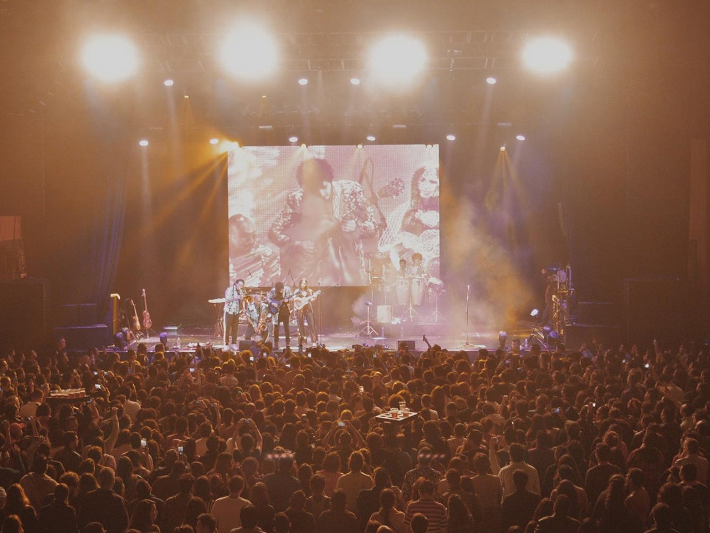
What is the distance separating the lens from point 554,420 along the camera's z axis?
932cm

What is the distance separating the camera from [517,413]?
10072 millimetres

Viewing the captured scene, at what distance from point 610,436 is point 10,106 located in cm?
1455

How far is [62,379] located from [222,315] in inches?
449

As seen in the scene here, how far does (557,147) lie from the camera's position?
22.8 metres

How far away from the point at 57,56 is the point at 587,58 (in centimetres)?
1043

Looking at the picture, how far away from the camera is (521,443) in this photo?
354 inches

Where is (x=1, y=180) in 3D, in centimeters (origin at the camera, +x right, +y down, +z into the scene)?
(-804, -196, 2015)

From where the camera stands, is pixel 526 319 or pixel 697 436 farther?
pixel 526 319

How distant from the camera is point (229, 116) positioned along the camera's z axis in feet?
74.7

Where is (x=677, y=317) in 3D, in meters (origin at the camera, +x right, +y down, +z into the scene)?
(6.98, 1.10, 19.40)

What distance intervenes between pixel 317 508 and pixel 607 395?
5.29m

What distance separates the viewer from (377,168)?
25.2 metres

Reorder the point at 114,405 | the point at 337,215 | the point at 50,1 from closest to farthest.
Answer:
the point at 114,405 → the point at 50,1 → the point at 337,215

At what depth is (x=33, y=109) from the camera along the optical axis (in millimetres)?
18436

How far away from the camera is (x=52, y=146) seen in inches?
817

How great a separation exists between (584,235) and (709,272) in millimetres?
2837

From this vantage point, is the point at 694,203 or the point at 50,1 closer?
the point at 50,1

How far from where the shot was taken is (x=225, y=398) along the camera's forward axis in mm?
10943

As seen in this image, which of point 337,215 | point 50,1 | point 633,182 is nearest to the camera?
point 50,1

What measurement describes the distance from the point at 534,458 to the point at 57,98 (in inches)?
562

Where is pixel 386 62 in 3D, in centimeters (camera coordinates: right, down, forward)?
(62, -404, 1764)

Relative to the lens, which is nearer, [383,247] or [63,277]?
[63,277]
